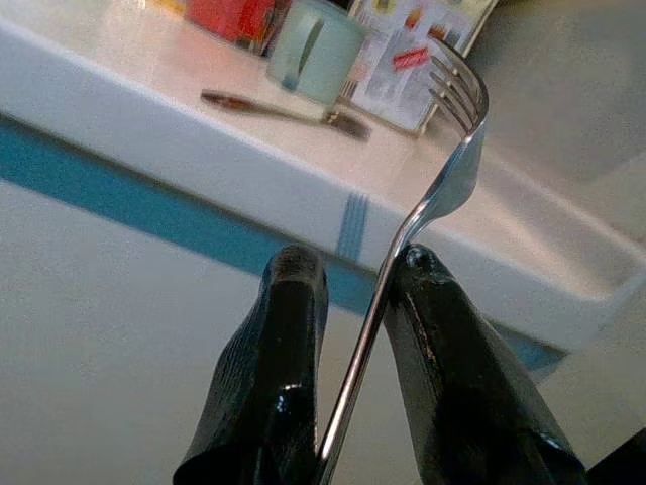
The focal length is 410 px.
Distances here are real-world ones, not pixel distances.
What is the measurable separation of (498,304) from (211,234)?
16.2 centimetres

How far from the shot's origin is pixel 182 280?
231mm

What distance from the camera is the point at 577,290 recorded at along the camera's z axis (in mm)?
230

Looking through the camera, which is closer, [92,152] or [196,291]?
[92,152]

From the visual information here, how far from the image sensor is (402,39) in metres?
0.49

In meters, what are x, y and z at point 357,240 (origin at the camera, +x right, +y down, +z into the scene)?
(0.019, 0.001, 0.207)

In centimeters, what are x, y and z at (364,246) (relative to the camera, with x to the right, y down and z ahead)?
(2.3, 0.4, 20.9)

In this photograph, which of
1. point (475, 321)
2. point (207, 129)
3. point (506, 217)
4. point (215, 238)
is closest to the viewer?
point (475, 321)

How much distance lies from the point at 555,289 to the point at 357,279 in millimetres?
110

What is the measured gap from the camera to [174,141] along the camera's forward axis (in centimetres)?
18.2

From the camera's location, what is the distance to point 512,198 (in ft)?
1.11

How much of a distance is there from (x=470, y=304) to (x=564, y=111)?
344 mm

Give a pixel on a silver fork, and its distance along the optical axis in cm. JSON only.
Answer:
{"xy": [445, 181], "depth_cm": 10.3}

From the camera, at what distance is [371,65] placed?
0.50m

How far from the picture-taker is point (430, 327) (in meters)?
0.07

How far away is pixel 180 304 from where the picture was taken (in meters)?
0.24

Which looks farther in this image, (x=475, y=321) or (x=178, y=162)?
(x=178, y=162)

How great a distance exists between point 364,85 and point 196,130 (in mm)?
377
